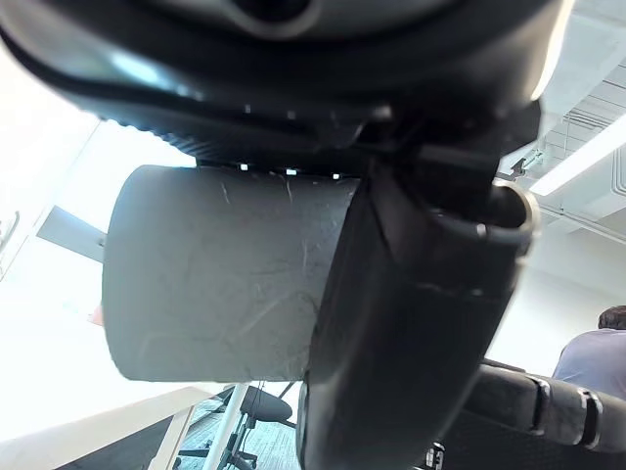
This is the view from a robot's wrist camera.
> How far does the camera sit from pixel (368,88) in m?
Around 0.047 meters.
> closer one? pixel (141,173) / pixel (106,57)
Pixel (106,57).
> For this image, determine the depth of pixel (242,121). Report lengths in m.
Around 0.052 meters.
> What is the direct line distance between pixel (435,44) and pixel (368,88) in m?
Around 0.011 meters.
